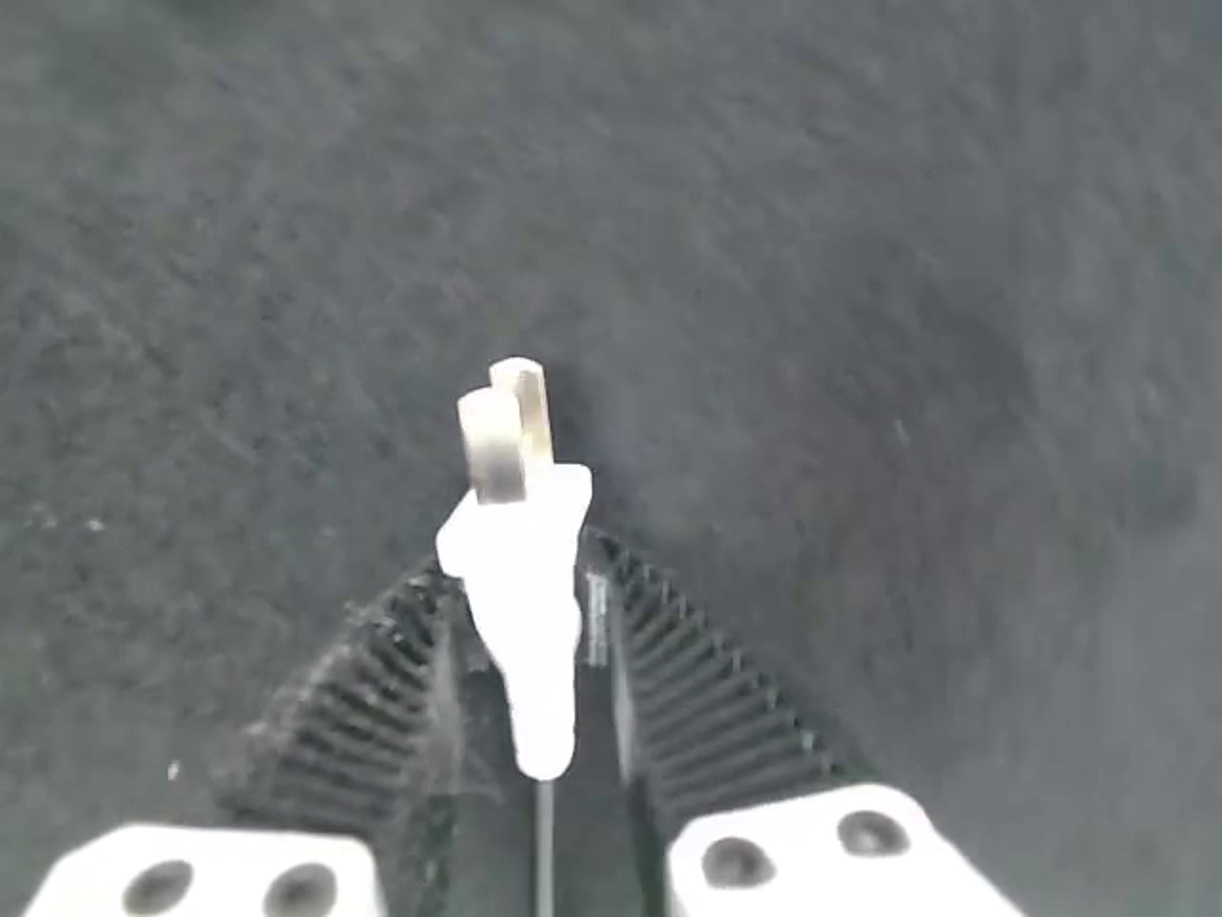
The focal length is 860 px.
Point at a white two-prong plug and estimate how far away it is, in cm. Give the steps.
Position in the image: (506, 539)
Endpoints: (440, 563), (573, 572)
Span in pixels = √((573 − 440)² + (572 − 563)²) = 133 px
True span ≈ 1.7 cm
Distance = focal length × true span ÷ span in pixels = 860 × 1.7 ÷ 133 = 11.0 cm
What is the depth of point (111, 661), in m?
0.11
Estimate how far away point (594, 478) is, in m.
0.12
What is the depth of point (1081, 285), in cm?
13.6
